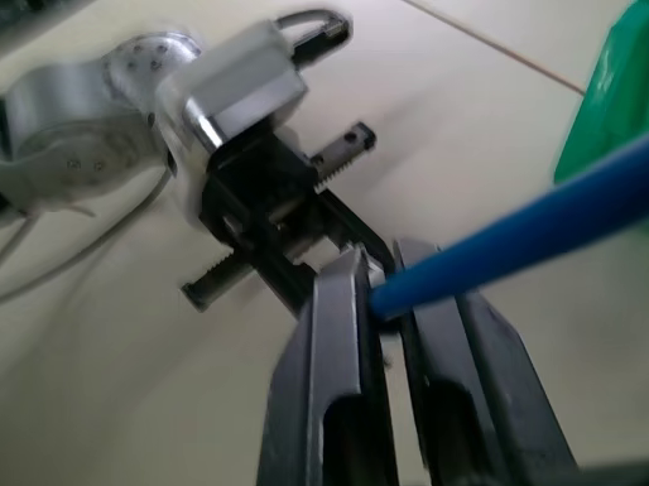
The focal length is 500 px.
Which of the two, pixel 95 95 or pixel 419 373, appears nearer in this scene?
pixel 419 373

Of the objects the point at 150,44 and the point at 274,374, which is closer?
the point at 274,374

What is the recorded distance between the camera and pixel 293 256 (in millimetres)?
219

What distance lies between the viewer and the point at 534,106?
0.281 meters

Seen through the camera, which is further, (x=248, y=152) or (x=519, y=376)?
(x=248, y=152)

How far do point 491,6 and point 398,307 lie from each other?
0.336 m

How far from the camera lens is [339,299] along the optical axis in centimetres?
8.0

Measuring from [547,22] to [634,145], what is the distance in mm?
329

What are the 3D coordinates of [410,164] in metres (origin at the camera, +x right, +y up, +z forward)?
(0.049, 0.044, 0.278)

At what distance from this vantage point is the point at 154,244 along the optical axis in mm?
303

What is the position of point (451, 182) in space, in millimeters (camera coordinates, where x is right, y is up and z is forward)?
(68, 33, 265)

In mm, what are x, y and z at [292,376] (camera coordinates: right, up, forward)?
(-4, -19, 70)

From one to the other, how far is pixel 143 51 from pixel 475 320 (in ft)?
0.729

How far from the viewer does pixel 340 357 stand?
0.228ft

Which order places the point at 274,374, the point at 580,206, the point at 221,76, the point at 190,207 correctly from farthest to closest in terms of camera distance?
the point at 190,207
the point at 221,76
the point at 274,374
the point at 580,206

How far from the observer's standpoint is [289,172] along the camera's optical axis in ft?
0.662

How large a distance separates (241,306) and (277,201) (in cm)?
7.8

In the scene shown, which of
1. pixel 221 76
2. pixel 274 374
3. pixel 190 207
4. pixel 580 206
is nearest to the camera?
pixel 580 206

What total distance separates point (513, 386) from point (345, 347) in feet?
0.075

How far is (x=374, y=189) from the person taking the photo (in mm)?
274

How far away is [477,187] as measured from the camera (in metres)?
0.259

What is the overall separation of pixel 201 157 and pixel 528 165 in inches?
6.79

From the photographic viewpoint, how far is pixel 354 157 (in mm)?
225
